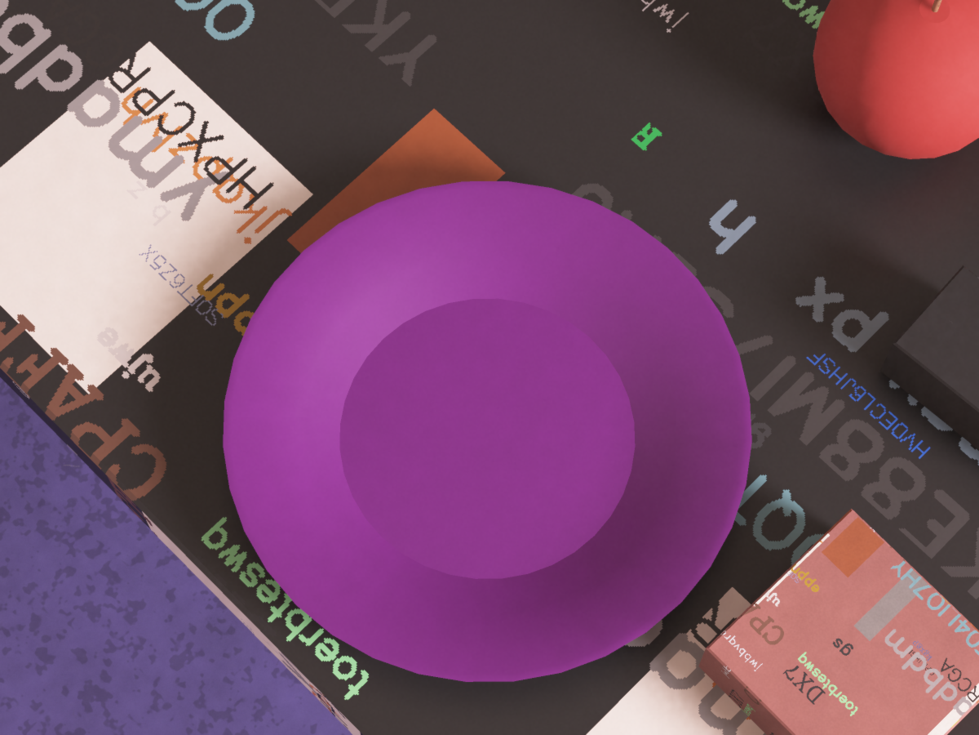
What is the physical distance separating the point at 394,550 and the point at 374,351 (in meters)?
0.079

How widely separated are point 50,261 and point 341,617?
18.9 cm

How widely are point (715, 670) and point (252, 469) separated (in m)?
0.184

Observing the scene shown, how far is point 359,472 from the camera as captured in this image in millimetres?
851

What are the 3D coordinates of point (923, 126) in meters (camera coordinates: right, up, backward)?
(0.162, 0.090, -0.850)

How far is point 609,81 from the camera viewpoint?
91.3cm

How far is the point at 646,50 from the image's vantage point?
3.010ft

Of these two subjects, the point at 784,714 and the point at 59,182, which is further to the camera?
the point at 59,182

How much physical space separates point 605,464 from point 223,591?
150 mm

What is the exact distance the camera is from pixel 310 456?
33.40 inches

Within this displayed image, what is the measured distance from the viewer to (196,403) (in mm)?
865

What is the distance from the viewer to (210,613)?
1.579 metres

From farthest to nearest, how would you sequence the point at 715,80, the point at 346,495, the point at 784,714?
the point at 715,80, the point at 346,495, the point at 784,714

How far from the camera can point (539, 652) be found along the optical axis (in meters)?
0.814

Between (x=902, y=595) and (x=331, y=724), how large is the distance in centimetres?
80.3

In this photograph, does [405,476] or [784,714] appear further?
[405,476]

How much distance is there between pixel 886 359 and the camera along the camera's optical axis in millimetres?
857

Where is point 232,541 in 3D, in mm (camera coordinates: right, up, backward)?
(-96, -65, -846)

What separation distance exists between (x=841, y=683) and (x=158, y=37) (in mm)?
375

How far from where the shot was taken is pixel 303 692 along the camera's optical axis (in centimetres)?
156.0

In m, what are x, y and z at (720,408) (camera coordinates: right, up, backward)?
(0.086, -0.015, -0.846)

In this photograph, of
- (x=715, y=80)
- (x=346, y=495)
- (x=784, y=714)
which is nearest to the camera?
(x=784, y=714)
